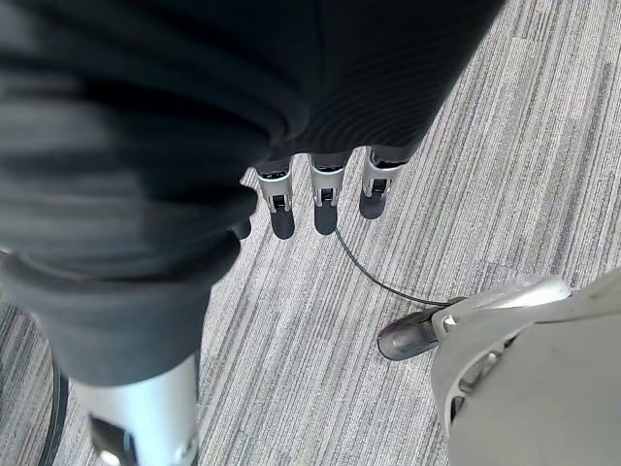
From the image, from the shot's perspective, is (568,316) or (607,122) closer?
(568,316)

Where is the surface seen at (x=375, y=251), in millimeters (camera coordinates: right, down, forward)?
(153, 7, 588)

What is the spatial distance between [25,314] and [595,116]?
125.6 centimetres

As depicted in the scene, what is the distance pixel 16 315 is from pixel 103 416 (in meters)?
0.93

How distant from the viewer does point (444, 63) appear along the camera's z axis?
66mm

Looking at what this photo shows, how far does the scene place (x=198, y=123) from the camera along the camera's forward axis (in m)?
0.05

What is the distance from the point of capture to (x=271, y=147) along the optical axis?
0.08 meters

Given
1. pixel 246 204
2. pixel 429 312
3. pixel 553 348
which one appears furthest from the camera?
pixel 429 312

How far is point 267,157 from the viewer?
0.09 metres

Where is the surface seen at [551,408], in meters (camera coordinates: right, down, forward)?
(0.133, 0.083, 0.158)

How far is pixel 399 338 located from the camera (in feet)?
1.76

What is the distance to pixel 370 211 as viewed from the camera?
0.657 ft

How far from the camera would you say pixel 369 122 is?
8.4cm

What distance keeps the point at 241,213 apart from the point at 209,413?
678 mm

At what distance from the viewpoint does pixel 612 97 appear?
1.771 ft

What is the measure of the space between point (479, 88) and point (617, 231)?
347mm

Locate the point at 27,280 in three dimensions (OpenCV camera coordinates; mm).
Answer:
(-43, 5, 49)

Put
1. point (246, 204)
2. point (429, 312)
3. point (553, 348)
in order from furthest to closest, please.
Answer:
point (429, 312) > point (553, 348) > point (246, 204)

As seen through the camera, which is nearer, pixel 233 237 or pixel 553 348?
pixel 233 237

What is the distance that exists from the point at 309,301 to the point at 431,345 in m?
0.23

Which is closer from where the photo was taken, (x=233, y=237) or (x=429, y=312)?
(x=233, y=237)

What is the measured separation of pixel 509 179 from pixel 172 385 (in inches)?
26.08

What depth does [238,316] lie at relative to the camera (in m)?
0.63
